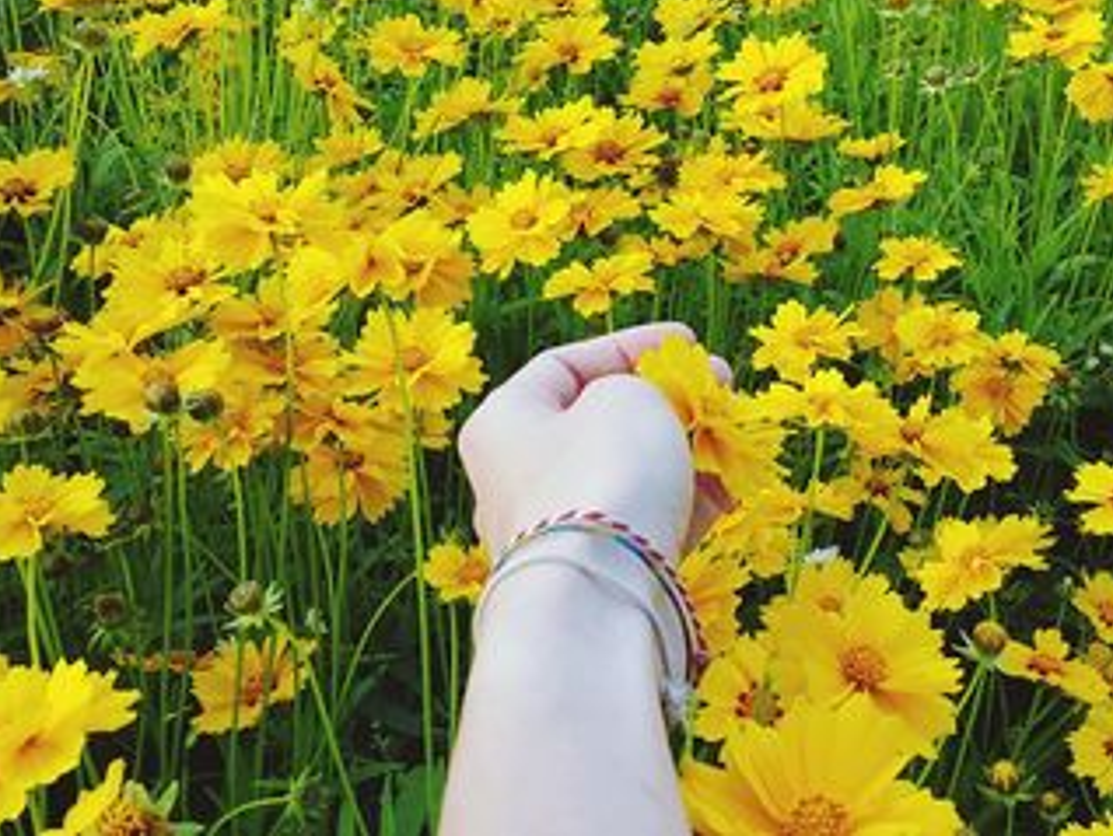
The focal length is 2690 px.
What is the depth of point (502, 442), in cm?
78.3
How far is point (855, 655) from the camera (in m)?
0.741
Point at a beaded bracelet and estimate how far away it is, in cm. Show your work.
Location: (656, 568)
Opposite edges: (533, 526), (705, 662)
Span in pixels = sqrt((705 - 533)**2 + (662 - 526)**2) = 219 px
Physical span ~ 5.9 cm
Distance = focal length * physical span / span in pixels = 2690 * 5.9 / 219 = 72.5 cm
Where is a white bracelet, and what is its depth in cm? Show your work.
Location: (617, 585)
Opposite edges: (530, 540), (687, 662)
Span in pixels = sqrt((687 - 530)**2 + (662 - 540)**2) = 199 px
Physical span ~ 5.2 cm
Distance = focal length * physical span / span in pixels = 2690 * 5.2 / 199 = 70.3 cm
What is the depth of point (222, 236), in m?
0.915
